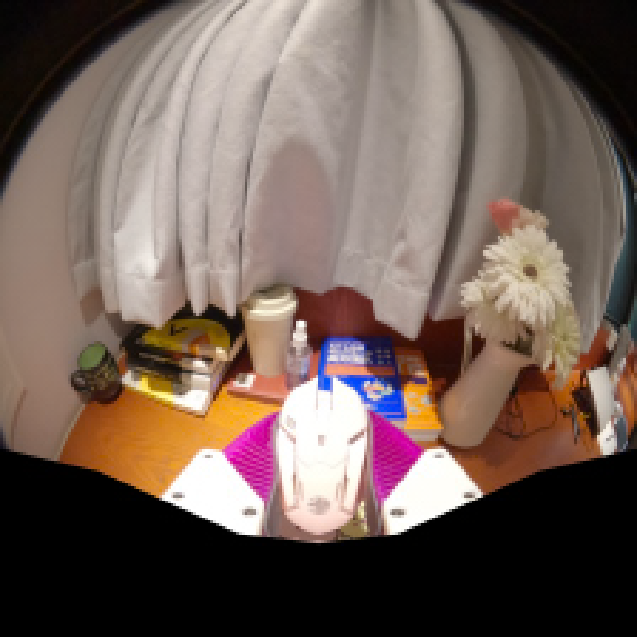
the surface at 336,214 or the surface at 510,280 nearer to camera
Answer in a sentence.
=> That's the surface at 510,280.
The surface at 268,183 is it farther from camera than the surface at 257,354?
=> no
what is distance of the surface at 385,300 to the camera
Answer in a sentence.
=> The camera is 332mm from the surface at 385,300.
need distance the surface at 450,422 to the surface at 268,183
Tell me briefly.
=> About 446mm apart.
Depth of the surface at 214,425 from the viewer? Tell me briefly.
=> Depth: 368mm.
How far does the camera sit from the surface at 450,422? Tell me briefly.
=> 353mm, roughly.
how far away is the surface at 510,280 from the surface at 214,425
Tell me briefly.
=> Estimated: 462mm.
how far between the surface at 257,354 and the surface at 385,300
Tell me briefly.
=> Looks like 233mm.
